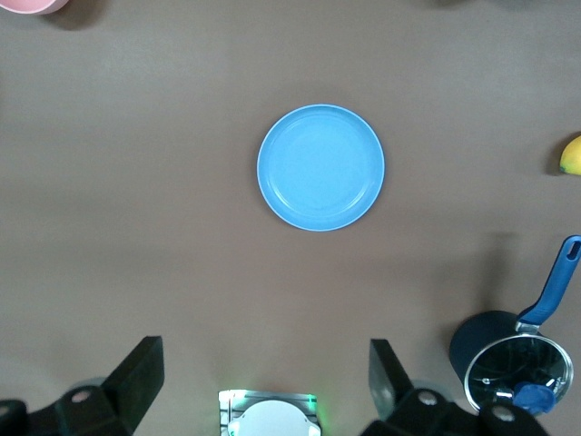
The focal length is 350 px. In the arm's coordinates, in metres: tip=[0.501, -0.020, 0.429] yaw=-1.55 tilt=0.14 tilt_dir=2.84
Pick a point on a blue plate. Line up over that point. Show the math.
Blue plate: pixel (321, 163)
Spot straight below the gripper: (295, 191)
Error right in the image ≈ 0.043 m
Error up in the image ≈ 0.045 m
Image right, in the arm's axes = (cos(yaw), sin(yaw)) = (cos(-1.55), sin(-1.55)) = (0.021, -1.000)
Image up, in the arm's axes = (-sin(yaw), cos(yaw)) = (1.000, 0.021)
Move = error right × image right + error up × image up = 0.043 × (0.021, -1.000) + 0.045 × (1.000, 0.021) = (0.046, -0.042) m
New position = tip + move = (0.501, -0.020) + (0.046, -0.042) = (0.547, -0.062) m
Length of the move = √(0.046² + (-0.042)²) = 0.062 m
Lined up already (within 0.02 m)? 0.062 ≥ 0.02, so no
